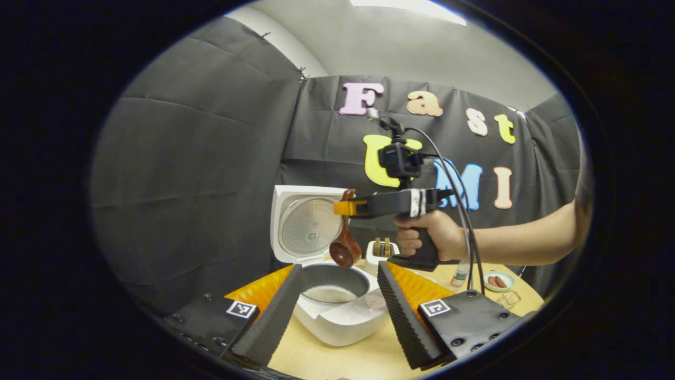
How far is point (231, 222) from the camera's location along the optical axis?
2.331ft

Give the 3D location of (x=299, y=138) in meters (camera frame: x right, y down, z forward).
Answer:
(-0.259, -0.412, 1.035)

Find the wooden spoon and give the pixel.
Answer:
[345,248]

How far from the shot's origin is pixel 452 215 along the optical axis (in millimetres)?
852

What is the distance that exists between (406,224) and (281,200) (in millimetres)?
257

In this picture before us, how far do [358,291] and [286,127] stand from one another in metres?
1.107

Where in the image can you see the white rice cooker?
(337,316)

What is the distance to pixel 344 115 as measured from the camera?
39.16 inches

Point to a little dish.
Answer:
(497, 281)

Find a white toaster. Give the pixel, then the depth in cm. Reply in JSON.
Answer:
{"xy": [382, 250], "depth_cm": 63.9}

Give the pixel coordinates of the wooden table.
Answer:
(337, 359)

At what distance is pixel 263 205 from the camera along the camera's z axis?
91.3 centimetres

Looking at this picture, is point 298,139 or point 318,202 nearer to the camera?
point 318,202

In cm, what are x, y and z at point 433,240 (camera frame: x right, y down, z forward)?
(13.7, 7.8, 20.7)

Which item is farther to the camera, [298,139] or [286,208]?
[298,139]

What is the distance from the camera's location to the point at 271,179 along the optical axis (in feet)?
3.155

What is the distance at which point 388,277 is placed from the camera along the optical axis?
4.43 inches

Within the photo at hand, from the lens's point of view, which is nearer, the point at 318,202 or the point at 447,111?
the point at 318,202

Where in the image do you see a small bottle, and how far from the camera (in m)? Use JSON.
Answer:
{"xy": [460, 274], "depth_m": 0.482}

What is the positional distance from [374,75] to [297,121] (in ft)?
2.334

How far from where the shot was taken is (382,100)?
949 mm

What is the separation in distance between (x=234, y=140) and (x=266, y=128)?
0.244 m

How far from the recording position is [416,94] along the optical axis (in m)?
0.890
